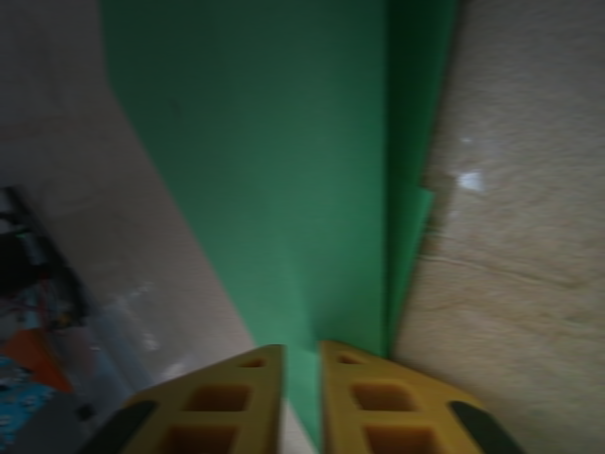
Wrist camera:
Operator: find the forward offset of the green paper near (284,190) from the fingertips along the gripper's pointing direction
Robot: 1.1 cm.
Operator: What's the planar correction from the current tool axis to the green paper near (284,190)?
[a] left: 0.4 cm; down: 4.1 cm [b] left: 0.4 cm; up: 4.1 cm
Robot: [b] left: 0.4 cm; up: 4.1 cm
